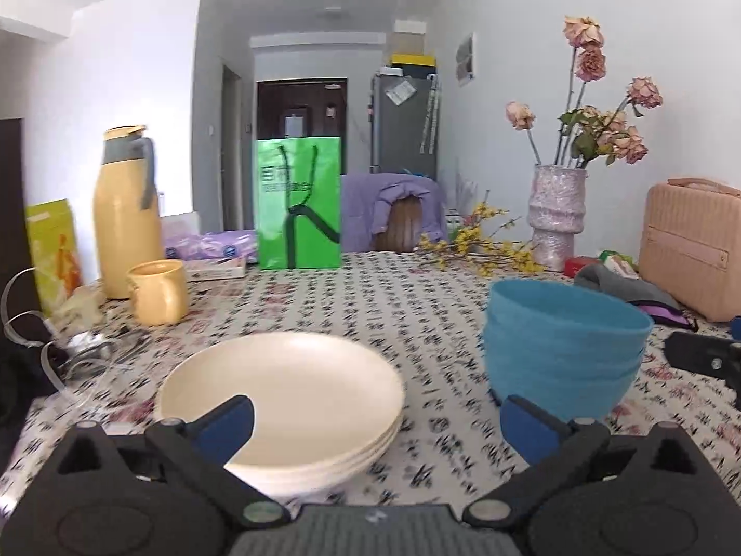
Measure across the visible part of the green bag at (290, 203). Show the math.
Real span: about 16.6 cm
Opposite edges: (256, 203), (340, 203)
Span in the image = 340 - 256 = 84 px
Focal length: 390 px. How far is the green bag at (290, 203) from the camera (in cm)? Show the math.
Distance = focal length * real span / span in the image = 390 * 16.6 / 84 = 77.1 cm
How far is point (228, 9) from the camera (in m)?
2.725
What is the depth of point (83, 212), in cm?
244.3
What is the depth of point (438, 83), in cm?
286.7
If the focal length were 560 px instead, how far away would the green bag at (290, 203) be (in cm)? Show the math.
Distance = focal length * real span / span in the image = 560 * 16.6 / 84 = 110.7 cm
